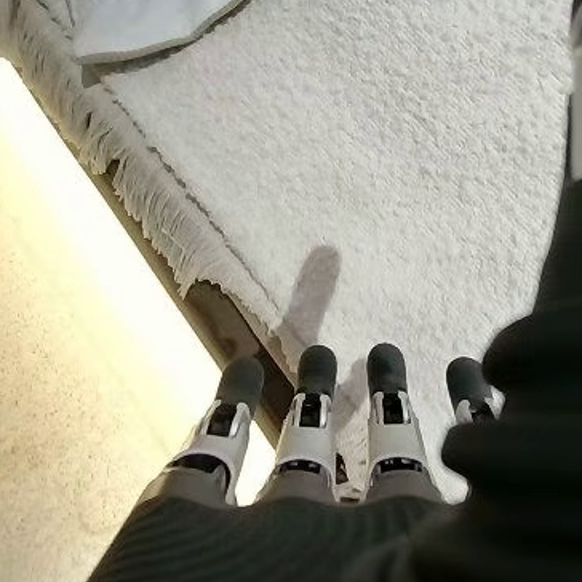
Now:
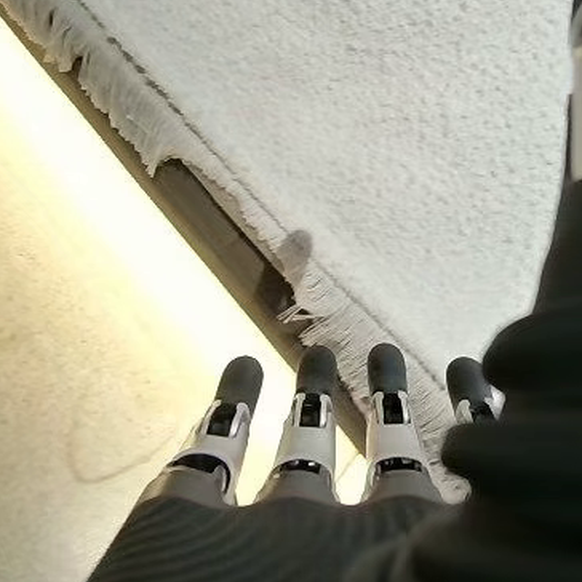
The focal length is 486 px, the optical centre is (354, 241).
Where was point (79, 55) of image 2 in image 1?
[115, 159]
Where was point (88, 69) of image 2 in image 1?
[124, 175]
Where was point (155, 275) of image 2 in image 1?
[177, 381]
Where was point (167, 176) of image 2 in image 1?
[200, 295]
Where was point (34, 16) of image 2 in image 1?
[70, 116]
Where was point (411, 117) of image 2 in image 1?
[494, 259]
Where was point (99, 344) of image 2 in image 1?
[108, 462]
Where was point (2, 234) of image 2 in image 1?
[17, 328]
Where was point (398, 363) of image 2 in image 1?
on the gripper
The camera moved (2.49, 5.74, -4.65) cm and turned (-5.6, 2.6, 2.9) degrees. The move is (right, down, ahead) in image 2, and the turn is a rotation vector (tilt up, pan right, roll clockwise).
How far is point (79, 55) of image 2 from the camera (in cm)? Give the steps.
Match in image 1: (115, 159)
Lens distortion: small
Corrected for the turn = (115, 159) rotated by (5.6, -2.6, -2.9) degrees = (76, 120)
Shift in y = 120 − 55 = 65 px
Pixels from centre = 120 − 241 = -121 px
Depth = (focal length × move down − pixels from centre × move ahead) / shift = (486 × 5.74 − (-121) × (-4.65)) / 65 = (2789.64 − 562.65) / 65 = 2226.99 / 65 = 34.3 cm
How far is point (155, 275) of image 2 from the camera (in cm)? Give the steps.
Match in image 1: (177, 381)
Lens distortion: small
Corrected for the turn = (177, 381) rotated by (5.6, -2.6, -2.9) degrees = (162, 342)
Shift in y = 342 − 275 = 67 px
Pixels from centre = 342 − 241 = 101 px
Depth = (focal length × move down − pixels from centre × move ahead) / shift = (486 × 5.74 − 101 × (-4.65)) / 67 = (2789.64 − (-469.65)) / 67 = 3259.29 / 67 = 48.6 cm
